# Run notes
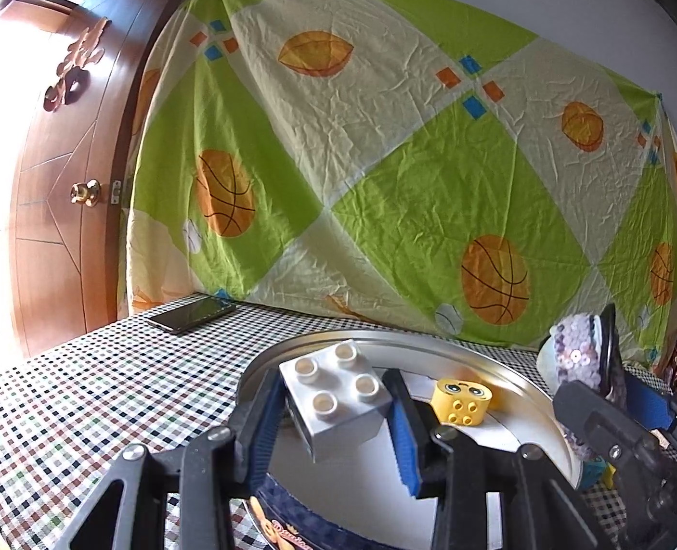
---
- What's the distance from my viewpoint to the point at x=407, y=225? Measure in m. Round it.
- 0.48 m
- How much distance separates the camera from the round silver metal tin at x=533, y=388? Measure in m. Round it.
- 0.22 m
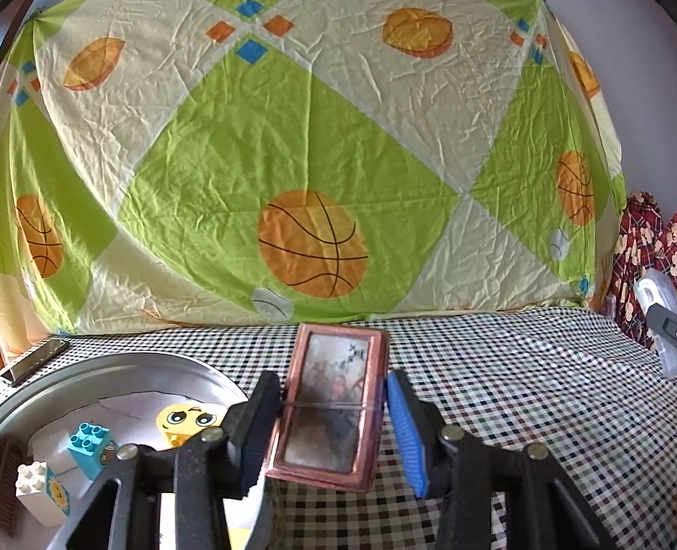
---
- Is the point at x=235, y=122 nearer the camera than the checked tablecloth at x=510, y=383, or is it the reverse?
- the checked tablecloth at x=510, y=383
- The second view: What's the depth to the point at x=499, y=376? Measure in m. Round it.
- 0.30 m
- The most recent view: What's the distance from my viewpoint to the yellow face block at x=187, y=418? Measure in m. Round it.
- 0.18 m
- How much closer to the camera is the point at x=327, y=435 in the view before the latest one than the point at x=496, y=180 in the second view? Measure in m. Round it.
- 0.34 m
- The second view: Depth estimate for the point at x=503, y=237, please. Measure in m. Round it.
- 0.46 m
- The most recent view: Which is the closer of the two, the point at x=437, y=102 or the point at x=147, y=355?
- the point at x=147, y=355
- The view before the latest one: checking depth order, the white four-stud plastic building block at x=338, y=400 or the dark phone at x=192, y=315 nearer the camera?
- the white four-stud plastic building block
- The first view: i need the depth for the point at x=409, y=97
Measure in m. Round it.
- 0.44 m
